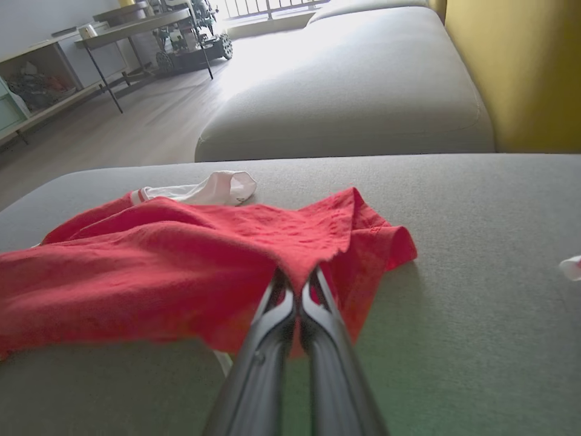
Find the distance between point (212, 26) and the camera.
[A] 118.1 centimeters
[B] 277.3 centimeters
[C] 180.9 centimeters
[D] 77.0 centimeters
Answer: B
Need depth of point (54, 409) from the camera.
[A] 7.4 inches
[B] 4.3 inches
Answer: A
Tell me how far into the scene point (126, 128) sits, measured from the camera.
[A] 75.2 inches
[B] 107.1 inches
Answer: A
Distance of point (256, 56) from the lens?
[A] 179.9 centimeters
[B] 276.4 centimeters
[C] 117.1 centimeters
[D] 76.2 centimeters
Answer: B
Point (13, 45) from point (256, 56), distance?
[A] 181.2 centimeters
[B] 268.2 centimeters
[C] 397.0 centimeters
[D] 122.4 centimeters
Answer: A
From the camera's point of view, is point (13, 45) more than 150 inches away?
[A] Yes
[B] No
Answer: B
